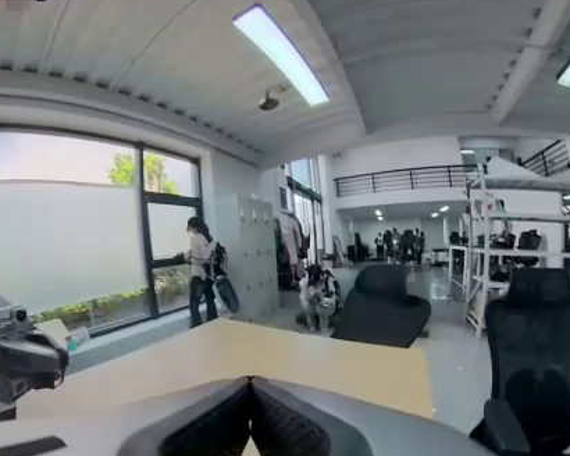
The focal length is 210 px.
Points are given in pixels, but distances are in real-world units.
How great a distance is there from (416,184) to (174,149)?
532.0 centimetres

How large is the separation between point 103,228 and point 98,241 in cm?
14.5

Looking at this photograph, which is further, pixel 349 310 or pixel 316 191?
pixel 316 191

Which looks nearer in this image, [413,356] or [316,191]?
[413,356]

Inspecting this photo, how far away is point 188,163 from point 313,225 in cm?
311.9

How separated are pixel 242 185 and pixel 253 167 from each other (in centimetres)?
51.5

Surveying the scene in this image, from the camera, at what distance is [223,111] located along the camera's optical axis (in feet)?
7.97

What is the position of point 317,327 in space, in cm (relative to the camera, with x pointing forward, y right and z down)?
(251.9, 45.2, 126.0)

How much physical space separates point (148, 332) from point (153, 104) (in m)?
2.46

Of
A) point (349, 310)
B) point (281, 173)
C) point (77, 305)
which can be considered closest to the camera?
point (349, 310)

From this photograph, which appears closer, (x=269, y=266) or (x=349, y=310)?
(x=349, y=310)

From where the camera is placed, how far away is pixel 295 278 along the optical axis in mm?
3958

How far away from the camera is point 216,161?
2.91 m

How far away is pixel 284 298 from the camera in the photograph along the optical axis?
3.49 metres

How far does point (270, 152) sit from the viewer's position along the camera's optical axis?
12.018 feet

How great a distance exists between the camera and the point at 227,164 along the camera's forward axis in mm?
3114

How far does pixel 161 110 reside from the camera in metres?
2.04

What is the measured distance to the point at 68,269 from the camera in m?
1.35

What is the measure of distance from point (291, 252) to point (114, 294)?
2873 mm

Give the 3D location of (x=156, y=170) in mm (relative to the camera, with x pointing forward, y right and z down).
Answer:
(2377, -1570, -789)

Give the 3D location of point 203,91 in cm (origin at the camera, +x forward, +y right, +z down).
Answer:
(199.4, -78.3, -146.3)

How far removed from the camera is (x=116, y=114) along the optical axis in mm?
1652

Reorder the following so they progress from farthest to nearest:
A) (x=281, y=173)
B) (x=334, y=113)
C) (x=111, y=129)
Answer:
1. (x=281, y=173)
2. (x=334, y=113)
3. (x=111, y=129)
